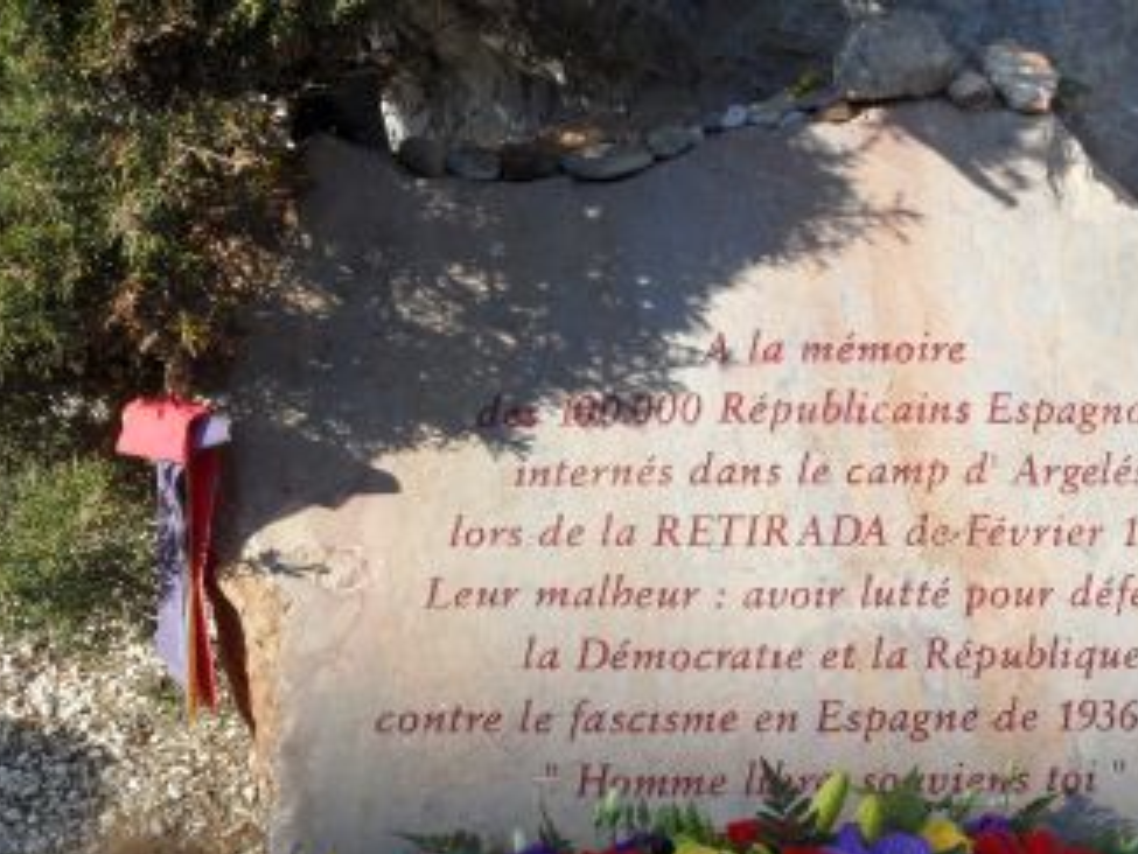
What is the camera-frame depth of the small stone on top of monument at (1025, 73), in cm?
367.0
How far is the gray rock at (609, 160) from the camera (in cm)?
360.0
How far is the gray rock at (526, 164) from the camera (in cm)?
362.9
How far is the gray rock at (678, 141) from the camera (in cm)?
362.7
